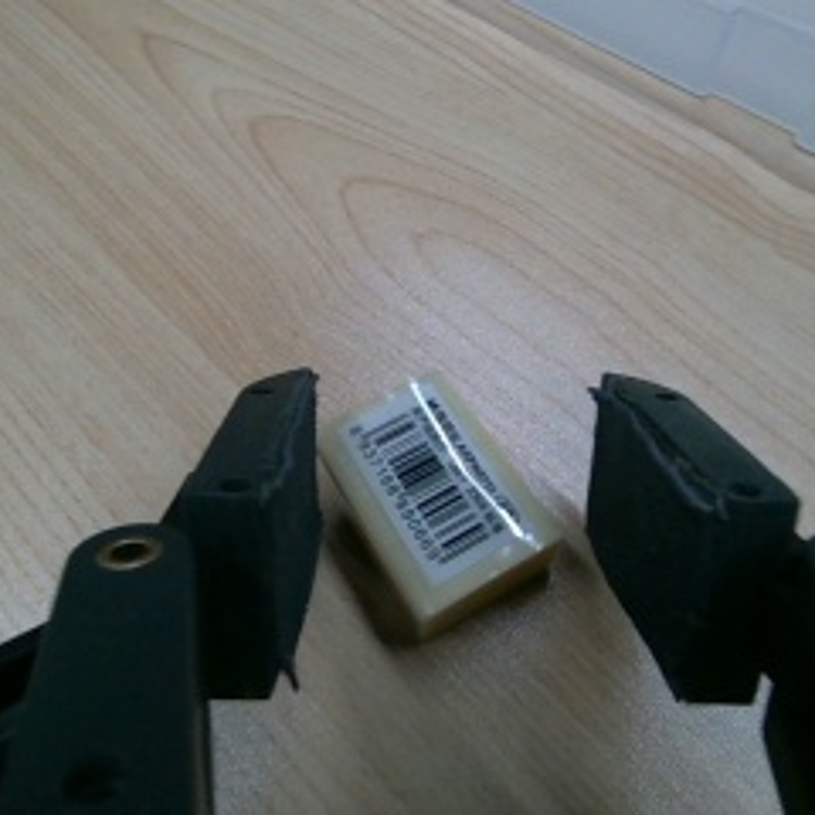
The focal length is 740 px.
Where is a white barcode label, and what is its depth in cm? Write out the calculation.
Pixel: (443, 497)
Opposite edges: (385, 400), (481, 556)
Apparent span = √((481 - 385)² + (556 - 400)²) = 183 px
Actual span ≈ 2.8 cm
Depth = focal length · actual span / apparent span = 740 · 2.8 / 183 = 11.3 cm
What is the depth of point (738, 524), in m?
0.07
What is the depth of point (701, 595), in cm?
7.0
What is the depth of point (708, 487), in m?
0.07
